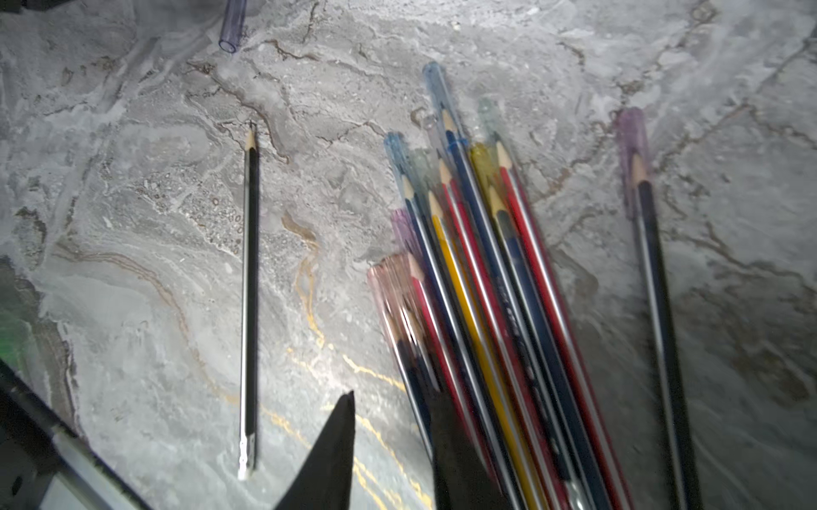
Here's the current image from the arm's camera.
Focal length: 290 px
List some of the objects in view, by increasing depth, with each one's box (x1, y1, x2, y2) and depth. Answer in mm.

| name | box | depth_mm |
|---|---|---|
| black pencil | [630, 153, 703, 510] | 108 |
| red pencil | [497, 141, 632, 510] | 113 |
| yellow pencil | [428, 191, 548, 510] | 119 |
| purple plastic pencil cap | [616, 108, 652, 219] | 132 |
| black pencil | [237, 125, 260, 480] | 152 |

